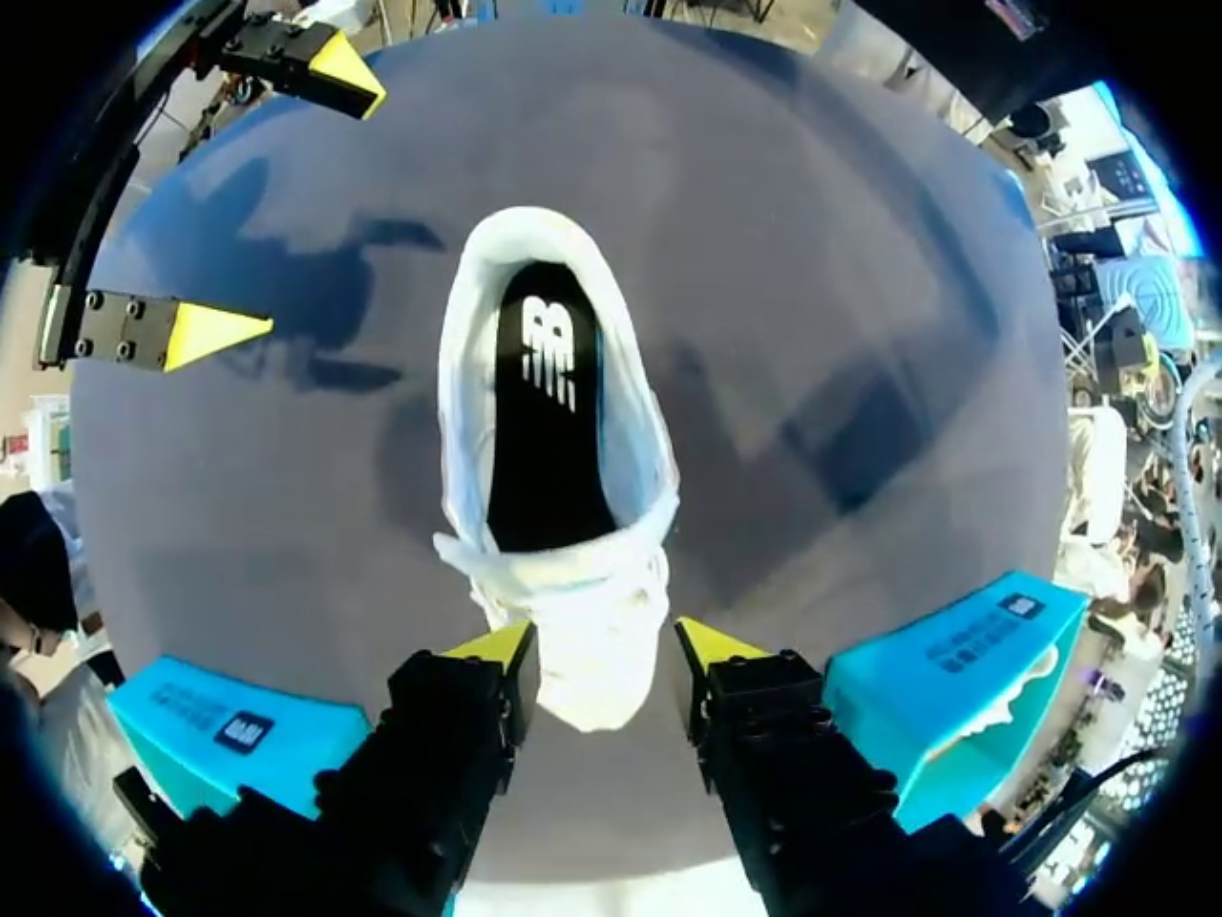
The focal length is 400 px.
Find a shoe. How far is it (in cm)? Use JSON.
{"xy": [558, 459], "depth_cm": 21.4}
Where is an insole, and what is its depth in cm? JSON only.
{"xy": [545, 505], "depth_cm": 21.8}
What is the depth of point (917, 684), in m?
0.214
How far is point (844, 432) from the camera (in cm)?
26.8
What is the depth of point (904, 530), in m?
0.284
